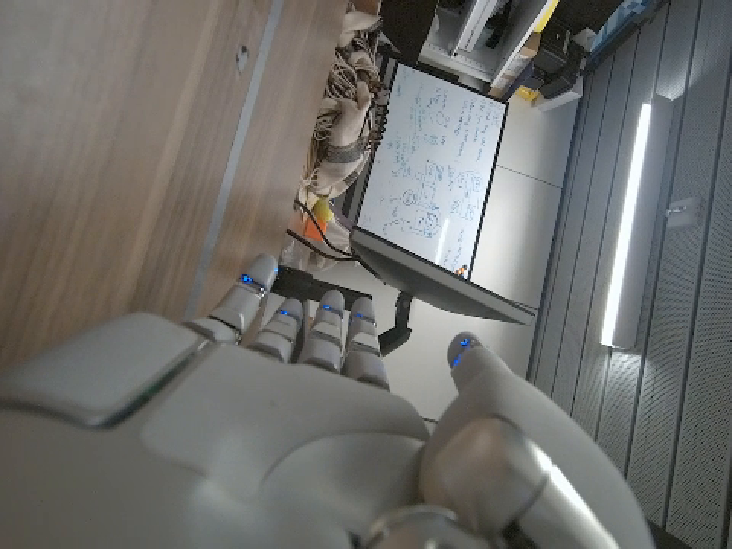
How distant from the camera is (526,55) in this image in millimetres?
1996

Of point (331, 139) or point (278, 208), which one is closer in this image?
point (278, 208)

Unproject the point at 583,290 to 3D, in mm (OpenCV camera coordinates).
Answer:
(1331, 91, 1994)

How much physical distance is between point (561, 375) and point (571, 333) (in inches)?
9.78

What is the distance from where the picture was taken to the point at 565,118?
2.456m

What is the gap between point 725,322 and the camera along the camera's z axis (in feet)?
3.979

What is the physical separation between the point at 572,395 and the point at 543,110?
1852 millimetres

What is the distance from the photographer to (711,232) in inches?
52.96

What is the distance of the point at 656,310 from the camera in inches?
59.10

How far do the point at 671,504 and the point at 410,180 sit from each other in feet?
6.109

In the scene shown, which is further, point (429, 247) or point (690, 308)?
point (429, 247)

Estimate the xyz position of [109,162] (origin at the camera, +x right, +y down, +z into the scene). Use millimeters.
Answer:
(-103, -41, 143)

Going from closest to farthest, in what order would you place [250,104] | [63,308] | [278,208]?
[63,308] < [250,104] < [278,208]

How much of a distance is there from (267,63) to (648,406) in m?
1.894

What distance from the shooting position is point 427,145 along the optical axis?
7.032 feet

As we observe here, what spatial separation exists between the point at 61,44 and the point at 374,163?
2.074 meters

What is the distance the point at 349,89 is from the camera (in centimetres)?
65.6

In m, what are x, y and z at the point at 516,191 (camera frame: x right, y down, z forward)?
(1.083, -0.550, 2.383)

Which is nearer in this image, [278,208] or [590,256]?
[278,208]

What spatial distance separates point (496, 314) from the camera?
0.626m

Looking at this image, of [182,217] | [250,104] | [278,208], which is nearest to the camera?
[182,217]

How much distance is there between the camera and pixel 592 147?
221.8 centimetres

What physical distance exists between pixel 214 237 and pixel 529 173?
2.590 m
